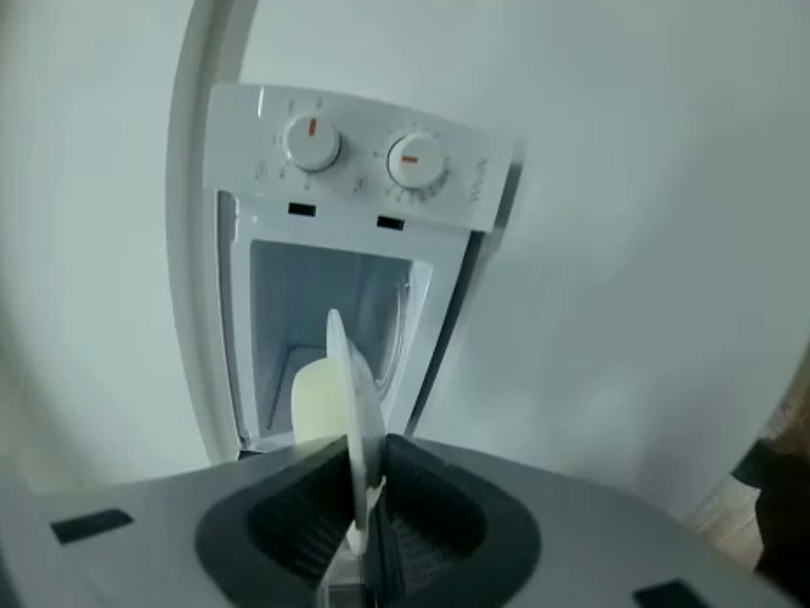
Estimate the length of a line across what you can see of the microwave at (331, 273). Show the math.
Actual span ≈ 24.2 cm
Edges: (214, 266), (462, 281)
Span in pixels = sqrt((462 - 214)^2 + (281 - 266)^2) = 248 px
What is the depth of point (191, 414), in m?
1.081
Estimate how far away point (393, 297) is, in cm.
35.6
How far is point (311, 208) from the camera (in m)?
0.213
